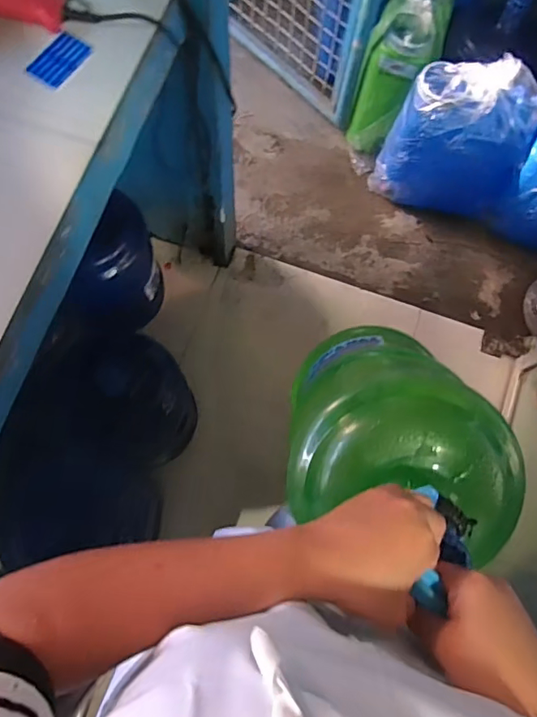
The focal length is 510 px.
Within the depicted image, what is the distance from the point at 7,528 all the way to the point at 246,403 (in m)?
0.715

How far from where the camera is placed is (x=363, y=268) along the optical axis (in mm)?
1587

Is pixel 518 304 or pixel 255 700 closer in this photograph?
pixel 255 700

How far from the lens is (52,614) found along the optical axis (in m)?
0.292

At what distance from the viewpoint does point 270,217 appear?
1620 mm

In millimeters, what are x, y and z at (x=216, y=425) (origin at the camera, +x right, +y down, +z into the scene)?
(-153, 200, 1512)

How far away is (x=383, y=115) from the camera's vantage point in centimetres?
148.5

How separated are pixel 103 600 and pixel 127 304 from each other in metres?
0.979

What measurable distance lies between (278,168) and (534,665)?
63.42 inches

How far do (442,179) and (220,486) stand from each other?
1106mm

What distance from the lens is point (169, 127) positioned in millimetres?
1022

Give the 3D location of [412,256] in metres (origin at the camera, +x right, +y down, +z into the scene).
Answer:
(0.452, -0.321, 1.592)

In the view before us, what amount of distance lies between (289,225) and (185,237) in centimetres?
36.7

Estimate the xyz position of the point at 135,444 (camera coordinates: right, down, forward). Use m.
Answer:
(-0.261, 0.169, 1.001)

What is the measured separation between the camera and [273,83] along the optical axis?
176.8 cm

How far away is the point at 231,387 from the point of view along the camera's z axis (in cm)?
151.7

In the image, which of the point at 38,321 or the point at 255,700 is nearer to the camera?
the point at 255,700

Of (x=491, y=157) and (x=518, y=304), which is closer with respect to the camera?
(x=491, y=157)

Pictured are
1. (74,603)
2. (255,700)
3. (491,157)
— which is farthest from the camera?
(491,157)

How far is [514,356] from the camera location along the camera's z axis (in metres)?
1.462

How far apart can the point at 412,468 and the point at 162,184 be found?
1.027 meters

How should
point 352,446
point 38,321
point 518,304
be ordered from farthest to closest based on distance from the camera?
point 518,304, point 38,321, point 352,446

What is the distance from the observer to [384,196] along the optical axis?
1.646 metres
